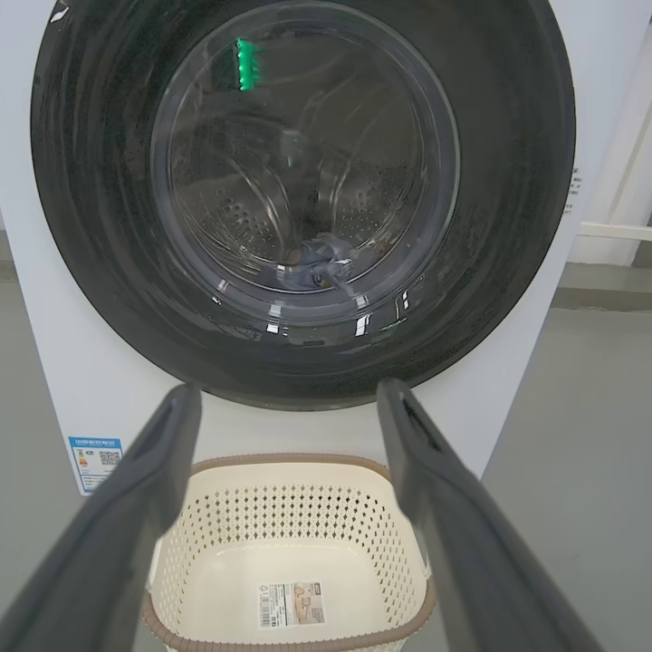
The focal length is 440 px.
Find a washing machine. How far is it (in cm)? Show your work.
Pixel: (297, 168)
Opposite edges: (11, 246), (569, 246)
Size in the image = 569 - 11 = 558 px
Actual size: about 55.0 cm
Distance from the camera = focal length * actual size / size in the image = 440 * 55.0 / 558 = 43.4 cm
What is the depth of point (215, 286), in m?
0.46
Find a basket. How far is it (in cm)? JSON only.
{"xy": [289, 569], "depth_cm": 54.8}
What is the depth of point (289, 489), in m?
0.56
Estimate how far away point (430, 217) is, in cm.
43.5
